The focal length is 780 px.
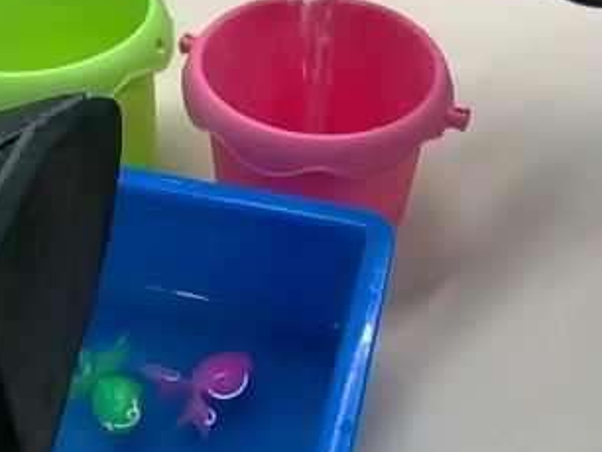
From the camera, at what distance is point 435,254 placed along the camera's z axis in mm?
349

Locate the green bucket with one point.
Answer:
[36, 46]

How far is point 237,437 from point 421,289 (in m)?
0.11

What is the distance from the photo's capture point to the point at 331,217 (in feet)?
0.85

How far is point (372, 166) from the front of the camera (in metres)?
0.28

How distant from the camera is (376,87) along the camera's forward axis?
0.34m

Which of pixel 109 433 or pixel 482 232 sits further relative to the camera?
pixel 482 232

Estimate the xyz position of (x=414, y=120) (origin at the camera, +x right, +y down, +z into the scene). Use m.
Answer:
(0.040, -0.038, 0.275)

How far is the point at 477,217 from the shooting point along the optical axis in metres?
0.37

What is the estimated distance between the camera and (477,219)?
36.5 centimetres

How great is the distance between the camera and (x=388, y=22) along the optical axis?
0.32m

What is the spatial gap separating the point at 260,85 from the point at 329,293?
0.11 metres

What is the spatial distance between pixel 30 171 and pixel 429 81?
0.25 meters

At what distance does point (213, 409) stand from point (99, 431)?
3.8 cm

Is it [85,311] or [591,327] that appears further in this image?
[591,327]

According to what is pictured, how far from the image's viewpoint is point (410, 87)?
32.4 centimetres

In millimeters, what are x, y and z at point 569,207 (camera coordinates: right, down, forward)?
(130, -9, 372)
